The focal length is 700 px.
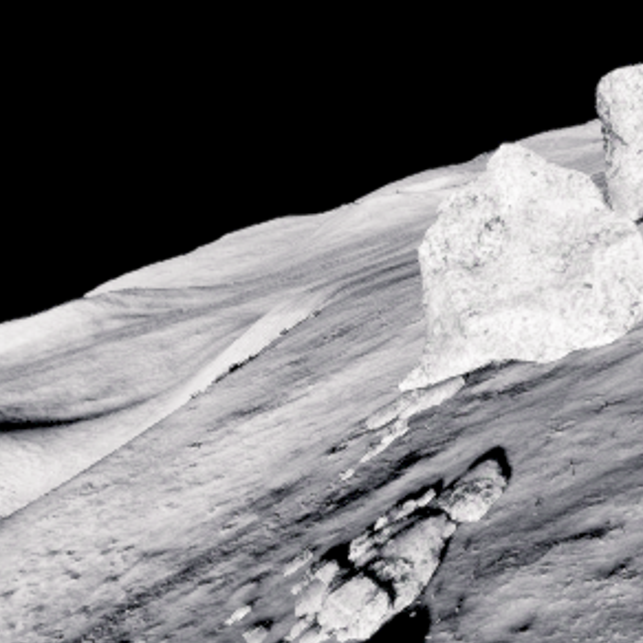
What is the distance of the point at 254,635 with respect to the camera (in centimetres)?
1338

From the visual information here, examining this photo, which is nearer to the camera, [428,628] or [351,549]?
[428,628]

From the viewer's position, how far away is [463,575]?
35.9 ft

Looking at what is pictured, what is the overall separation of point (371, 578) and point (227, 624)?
542 centimetres

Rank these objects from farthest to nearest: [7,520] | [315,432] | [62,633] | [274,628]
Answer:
1. [7,520]
2. [315,432]
3. [62,633]
4. [274,628]

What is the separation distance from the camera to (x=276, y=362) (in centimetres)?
4819

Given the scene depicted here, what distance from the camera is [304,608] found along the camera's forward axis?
12.8 meters

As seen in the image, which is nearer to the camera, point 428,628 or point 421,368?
point 428,628

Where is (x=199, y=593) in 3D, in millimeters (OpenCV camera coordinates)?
(-3504, 7806, 19002)

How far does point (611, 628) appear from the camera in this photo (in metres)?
8.10

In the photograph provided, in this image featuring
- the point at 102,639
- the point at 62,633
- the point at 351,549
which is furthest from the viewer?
the point at 62,633

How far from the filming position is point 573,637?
8.22 m

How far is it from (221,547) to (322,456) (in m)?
5.00

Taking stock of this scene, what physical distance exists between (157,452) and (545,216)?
2801cm

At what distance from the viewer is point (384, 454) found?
2067 cm

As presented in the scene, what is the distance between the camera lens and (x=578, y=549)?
9.97 m

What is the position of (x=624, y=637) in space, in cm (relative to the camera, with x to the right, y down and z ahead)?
(335, 357, 785)

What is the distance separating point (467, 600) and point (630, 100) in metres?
25.6

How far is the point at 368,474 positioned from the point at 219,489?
11649 millimetres

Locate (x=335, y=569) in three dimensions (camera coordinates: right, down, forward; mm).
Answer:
(247, 4865, 13262)

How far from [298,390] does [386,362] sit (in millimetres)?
6524

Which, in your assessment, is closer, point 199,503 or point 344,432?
point 344,432

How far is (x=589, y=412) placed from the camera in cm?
1466
